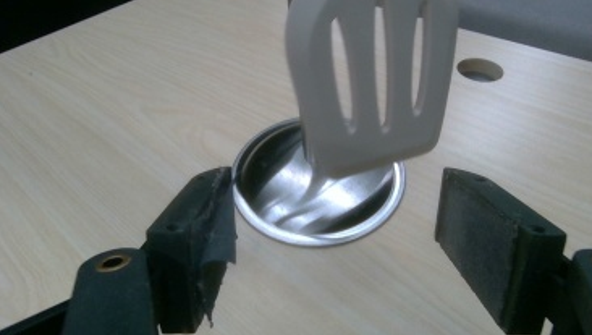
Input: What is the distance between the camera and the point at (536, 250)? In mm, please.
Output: It's about 67 mm away.
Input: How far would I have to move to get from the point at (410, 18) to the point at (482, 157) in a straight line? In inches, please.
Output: My estimate is 8.2 in.
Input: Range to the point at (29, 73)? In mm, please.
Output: 452 mm.
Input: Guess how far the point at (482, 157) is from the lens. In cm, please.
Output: I'd say 30.5 cm.
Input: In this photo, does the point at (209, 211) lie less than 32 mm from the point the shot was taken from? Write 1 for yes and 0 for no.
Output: 0
